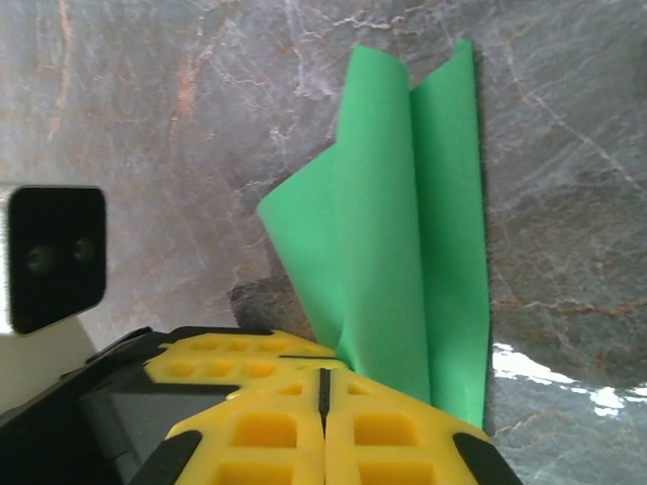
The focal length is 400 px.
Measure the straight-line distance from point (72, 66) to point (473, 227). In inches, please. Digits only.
9.1
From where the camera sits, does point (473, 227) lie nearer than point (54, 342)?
Yep.
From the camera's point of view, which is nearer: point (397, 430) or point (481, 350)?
point (397, 430)
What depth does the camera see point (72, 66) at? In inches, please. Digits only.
8.4
